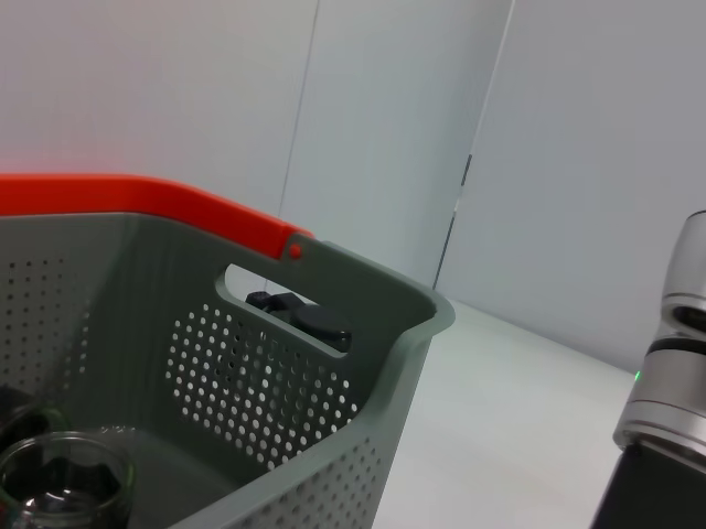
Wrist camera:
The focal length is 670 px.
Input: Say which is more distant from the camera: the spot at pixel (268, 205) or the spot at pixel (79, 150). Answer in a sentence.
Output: Between the spot at pixel (79, 150) and the spot at pixel (268, 205), the one that lies farther from the camera is the spot at pixel (268, 205).
